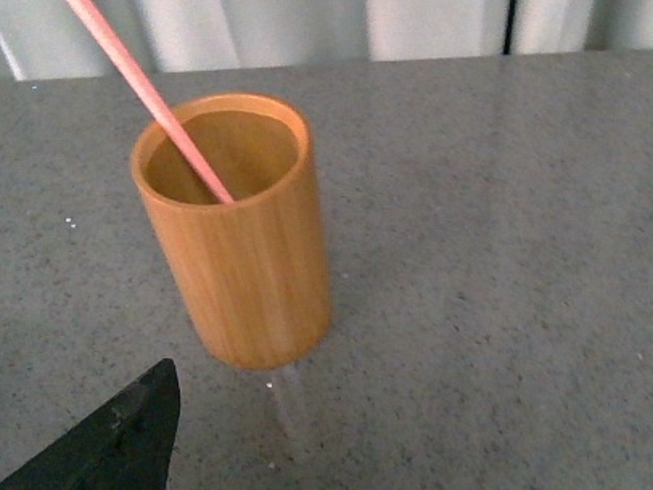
Looking through the camera, the spot at pixel <225, 265> is about 288 mm away.
The image puts the spot at pixel <116, 5> at a depth of 554 mm.
The depth offset of the spot at pixel <0, 285> relative to the spot at pixel <357, 463> is 101 mm.
In this image, the depth of the spot at pixel <28, 307> is roughly 405 mm.
In camera coordinates, the spot at pixel <587, 183> has a depth of 436 mm.
Looking through the camera, the spot at pixel <324, 323> is about 361 mm away.
